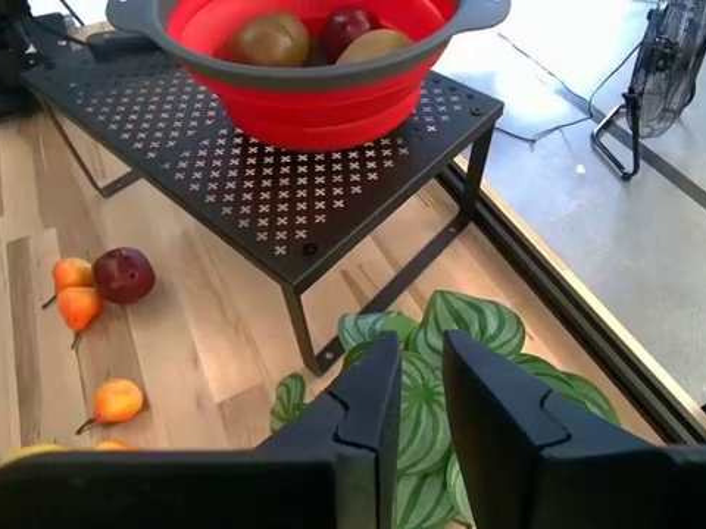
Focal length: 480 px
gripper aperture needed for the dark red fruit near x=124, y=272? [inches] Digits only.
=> 1.8
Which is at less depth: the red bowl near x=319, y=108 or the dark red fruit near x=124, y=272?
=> red bowl
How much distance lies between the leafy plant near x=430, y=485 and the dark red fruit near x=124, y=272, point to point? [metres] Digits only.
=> 0.300
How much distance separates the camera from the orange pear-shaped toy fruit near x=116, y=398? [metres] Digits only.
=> 0.337
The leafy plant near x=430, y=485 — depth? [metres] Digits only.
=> 0.220
